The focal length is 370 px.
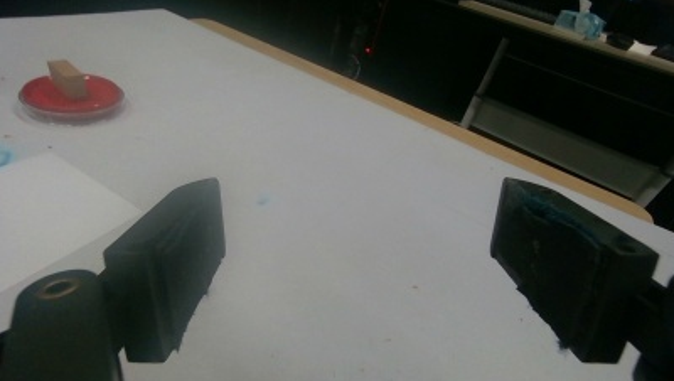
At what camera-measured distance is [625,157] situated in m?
1.464

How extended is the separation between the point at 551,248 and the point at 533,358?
0.192m

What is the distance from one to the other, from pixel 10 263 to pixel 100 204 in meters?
0.060

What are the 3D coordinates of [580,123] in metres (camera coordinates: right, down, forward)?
(1.000, -0.274, 1.514)

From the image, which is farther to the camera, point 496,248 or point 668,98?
point 668,98

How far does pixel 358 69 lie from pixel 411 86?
0.337 metres

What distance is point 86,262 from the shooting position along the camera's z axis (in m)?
0.209

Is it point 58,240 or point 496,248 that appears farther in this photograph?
point 58,240

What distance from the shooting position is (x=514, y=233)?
0.291 feet

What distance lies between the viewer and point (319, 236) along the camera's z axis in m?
0.270

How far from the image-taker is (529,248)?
0.084m

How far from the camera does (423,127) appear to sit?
0.469 meters

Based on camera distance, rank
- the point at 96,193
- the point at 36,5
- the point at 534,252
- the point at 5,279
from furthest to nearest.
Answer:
the point at 36,5
the point at 96,193
the point at 5,279
the point at 534,252

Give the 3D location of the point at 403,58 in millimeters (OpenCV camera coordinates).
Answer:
(331, -660, 1826)

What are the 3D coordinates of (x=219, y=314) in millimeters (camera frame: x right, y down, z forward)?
(-65, 69, 203)

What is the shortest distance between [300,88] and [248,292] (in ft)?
1.073

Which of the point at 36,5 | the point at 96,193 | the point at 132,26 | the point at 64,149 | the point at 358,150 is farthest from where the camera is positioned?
the point at 36,5

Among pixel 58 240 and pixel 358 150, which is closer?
pixel 58 240

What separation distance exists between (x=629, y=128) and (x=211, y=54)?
161.4 cm

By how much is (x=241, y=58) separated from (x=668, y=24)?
1487 millimetres

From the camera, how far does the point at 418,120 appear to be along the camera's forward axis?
20.03 inches

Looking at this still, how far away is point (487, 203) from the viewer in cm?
36.0

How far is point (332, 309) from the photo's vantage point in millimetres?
222
